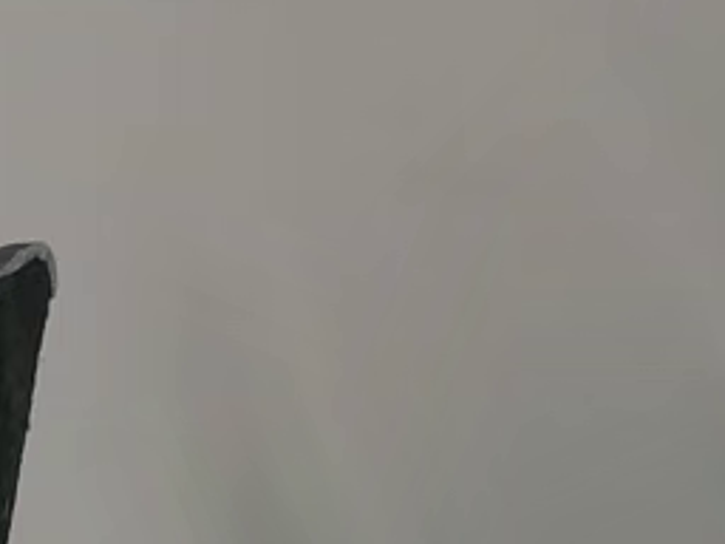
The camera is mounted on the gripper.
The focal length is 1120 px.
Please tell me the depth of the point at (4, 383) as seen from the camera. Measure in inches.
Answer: Estimated at 3 in.
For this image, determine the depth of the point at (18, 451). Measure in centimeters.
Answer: 9 cm, roughly.
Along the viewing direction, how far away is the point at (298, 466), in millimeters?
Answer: Close to 206 mm.
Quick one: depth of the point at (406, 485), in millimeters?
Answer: 204 mm from the camera.
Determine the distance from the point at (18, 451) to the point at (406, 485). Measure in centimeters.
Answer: Looks like 12 cm.
